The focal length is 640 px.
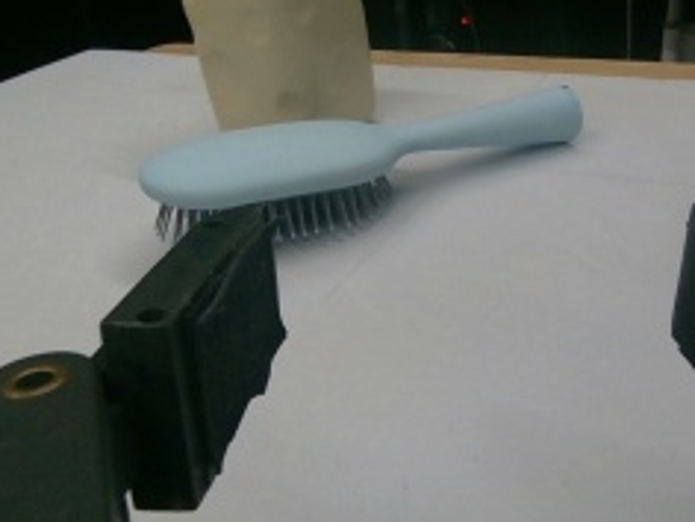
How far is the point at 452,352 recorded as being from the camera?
0.22 m

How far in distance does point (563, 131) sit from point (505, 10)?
5.475 feet

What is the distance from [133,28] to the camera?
4.595ft

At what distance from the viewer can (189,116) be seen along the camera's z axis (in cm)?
47.7

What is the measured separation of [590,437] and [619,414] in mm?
13

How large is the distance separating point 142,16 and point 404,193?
127.9cm

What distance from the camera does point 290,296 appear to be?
0.27 meters

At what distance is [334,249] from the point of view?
290 millimetres

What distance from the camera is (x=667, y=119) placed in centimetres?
34.7

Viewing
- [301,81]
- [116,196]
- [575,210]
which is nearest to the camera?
[575,210]

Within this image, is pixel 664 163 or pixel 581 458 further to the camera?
pixel 664 163

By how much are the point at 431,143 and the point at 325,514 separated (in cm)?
19.2

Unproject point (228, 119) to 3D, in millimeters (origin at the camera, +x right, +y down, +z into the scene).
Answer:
(-68, -83, 381)

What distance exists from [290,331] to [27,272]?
14.7cm

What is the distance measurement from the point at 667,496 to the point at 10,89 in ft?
2.08

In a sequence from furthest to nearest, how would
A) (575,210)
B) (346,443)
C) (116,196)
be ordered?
(116,196) > (575,210) > (346,443)

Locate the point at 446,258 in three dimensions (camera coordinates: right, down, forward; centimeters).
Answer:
(4.2, -0.1, 26.8)

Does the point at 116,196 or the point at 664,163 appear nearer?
the point at 664,163

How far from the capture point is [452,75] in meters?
0.47

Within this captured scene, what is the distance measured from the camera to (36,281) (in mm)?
309

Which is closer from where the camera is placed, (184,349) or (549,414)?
(184,349)

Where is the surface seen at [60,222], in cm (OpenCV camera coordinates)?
(-15.1, -2.1, 35.9)

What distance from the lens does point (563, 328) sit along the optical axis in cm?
21.9
